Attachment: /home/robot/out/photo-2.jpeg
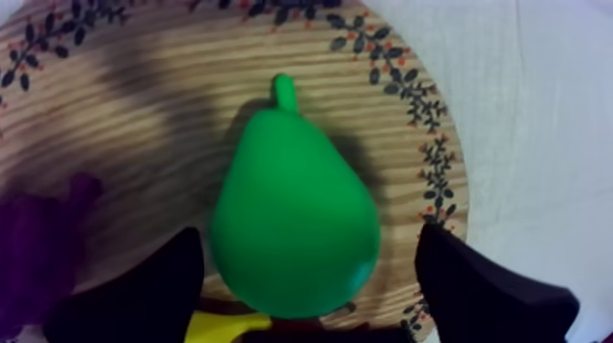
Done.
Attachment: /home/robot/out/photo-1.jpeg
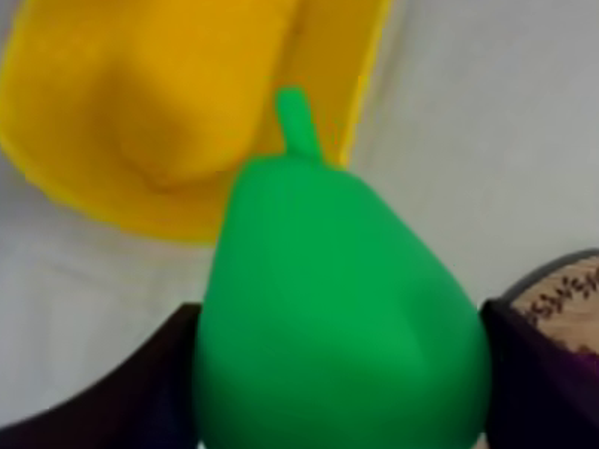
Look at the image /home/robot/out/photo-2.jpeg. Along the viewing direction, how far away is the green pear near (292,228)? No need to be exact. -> 126 millimeters
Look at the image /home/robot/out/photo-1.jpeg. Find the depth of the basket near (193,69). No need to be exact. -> 383 millimeters
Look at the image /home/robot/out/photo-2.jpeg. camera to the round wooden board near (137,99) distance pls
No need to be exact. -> 144 millimeters
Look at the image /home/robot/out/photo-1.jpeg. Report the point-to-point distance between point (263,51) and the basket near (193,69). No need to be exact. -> 51 millimeters
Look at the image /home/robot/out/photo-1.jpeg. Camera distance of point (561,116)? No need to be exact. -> 438 millimeters
